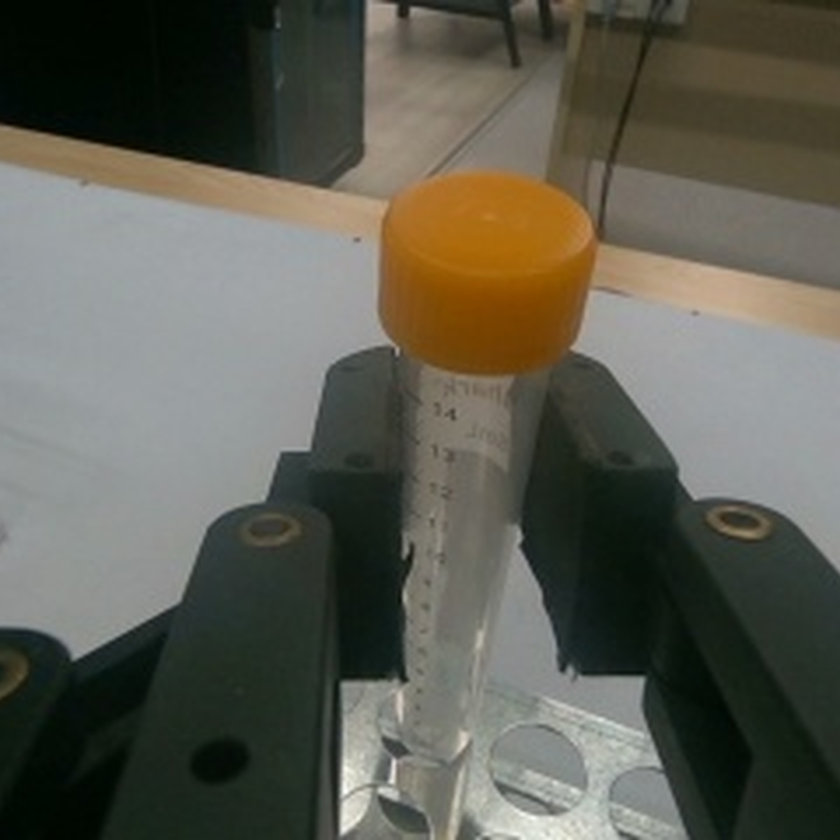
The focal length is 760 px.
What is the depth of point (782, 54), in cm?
130.6
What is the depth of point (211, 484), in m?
0.30
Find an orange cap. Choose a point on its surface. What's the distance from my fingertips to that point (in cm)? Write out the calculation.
Where the fingertips would meet: pixel (465, 464), depth ≈ 11.2 cm
Orange cap: pixel (484, 236), depth ≈ 6.2 cm
Forward = object depth - fingertip depth = 6.2 - 11.2 = -5.0 cm
Right of the fingertips ≈ -0.2 cm
Down from the fingertips ≈ -2.2 cm
Distance = √(forward² + right² + down²) = √((-5.0)² + (-0.2)² + (-2.2)²) = 5.5 cm
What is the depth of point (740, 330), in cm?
41.0
